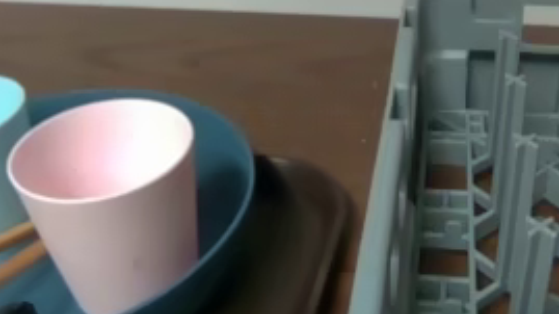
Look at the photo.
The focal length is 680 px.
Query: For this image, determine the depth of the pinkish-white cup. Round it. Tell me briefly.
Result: Its depth is about 31 cm.
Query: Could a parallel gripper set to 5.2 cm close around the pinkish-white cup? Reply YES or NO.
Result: NO
